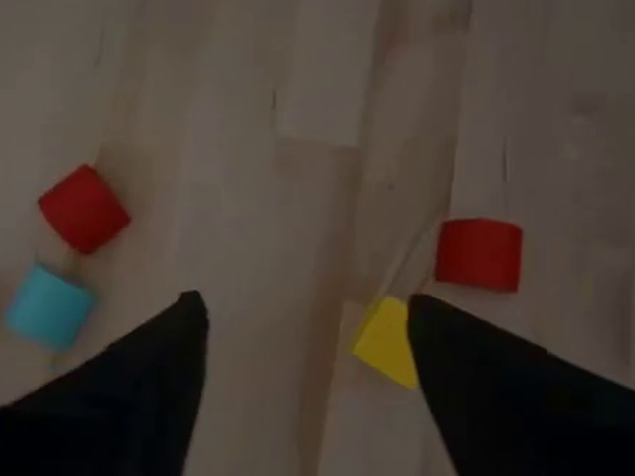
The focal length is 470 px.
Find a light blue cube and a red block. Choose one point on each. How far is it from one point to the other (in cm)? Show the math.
Light blue cube: pixel (49, 307), depth ≈ 21.9 cm
Red block: pixel (85, 214), depth ≈ 22.5 cm
Offset across the image ≈ 4.7 cm
Depth offset = 22.5 - 21.9 = 0.6 cm
Total distance = √(offset across the image² + depth offset²) = √(4.7² + 0.6²) = 4.7 cm
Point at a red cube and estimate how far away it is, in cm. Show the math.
Pixel: (479, 248)
Edge pixels: (475, 286), (485, 220)
Apparent span = √((485 - 475)² + (286 - 220)²) = 67 px
Real span ≈ 3.1 cm
Distance from the camera = focal length × real span / apparent span = 470 × 3.1 / 67 = 21.7 cm
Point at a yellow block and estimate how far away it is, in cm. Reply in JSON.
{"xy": [380, 348], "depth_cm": 19.8}
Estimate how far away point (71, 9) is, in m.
0.268
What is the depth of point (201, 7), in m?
0.264
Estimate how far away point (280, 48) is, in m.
0.258
